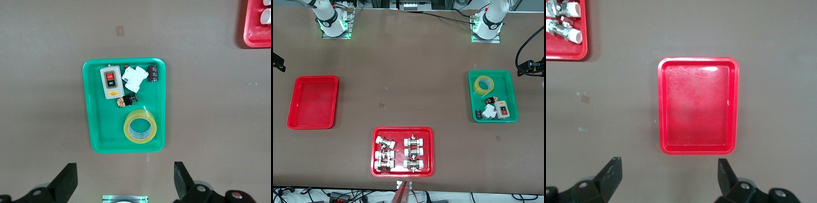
Between the point at (121, 195) and the green tray at pixel (97, 127), the one lying at greater depth is the point at (121, 195).
The estimated depth of the point at (190, 142) from the camera is 61 cm.
From where the picture was taken, the tape at pixel (140, 125) is about 60 cm away.
From where the picture was taken, the point at (36, 136) is about 61 cm away.
A straight line from the green tray at pixel (97, 127) to the tape at pixel (140, 125) would be 16 cm long.
Along the camera's viewing axis, the point at (10, 103) is 57 cm out.
